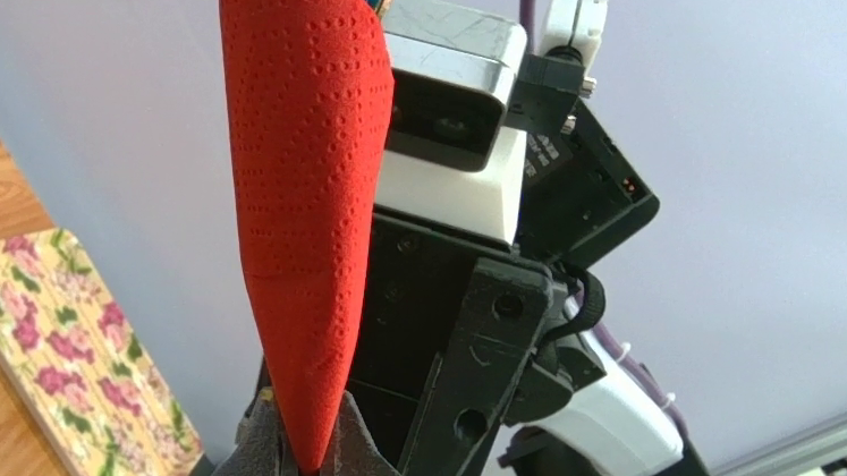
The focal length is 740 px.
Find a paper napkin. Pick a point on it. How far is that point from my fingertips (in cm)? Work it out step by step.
Where the fingertips would meet: at (310, 406), depth ≈ 14.9 cm
Paper napkin: at (307, 152), depth ≈ 9.2 cm
Ahead = object depth - fingertip depth = 9.2 - 14.9 = -5.7 cm
Right of the fingertips ≈ 0.0 cm
Down from the fingertips ≈ -3.9 cm
Total distance = √(ahead² + right² + down²) = √((-5.7)² + 0.0² + (-3.9)²) = 6.9 cm
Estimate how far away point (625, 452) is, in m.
0.468
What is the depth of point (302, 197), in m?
0.095
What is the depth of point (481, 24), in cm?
18.4
